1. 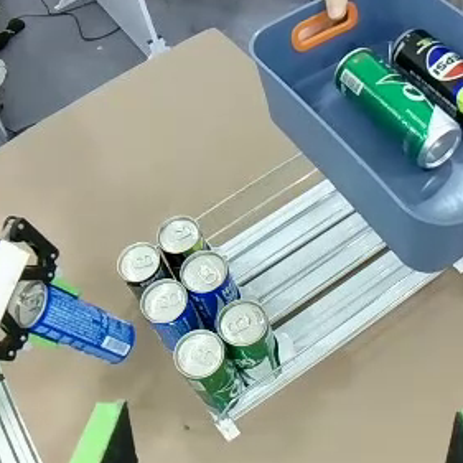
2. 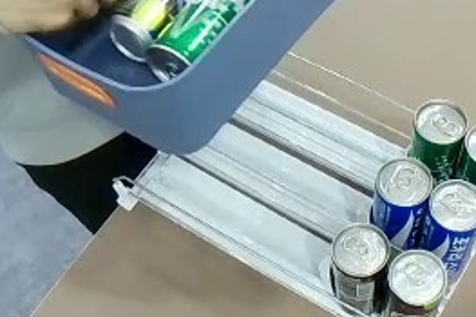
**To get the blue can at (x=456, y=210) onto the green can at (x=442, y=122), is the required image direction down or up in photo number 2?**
up

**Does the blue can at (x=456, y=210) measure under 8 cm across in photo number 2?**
yes

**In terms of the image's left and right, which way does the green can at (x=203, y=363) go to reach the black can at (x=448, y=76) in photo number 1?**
right

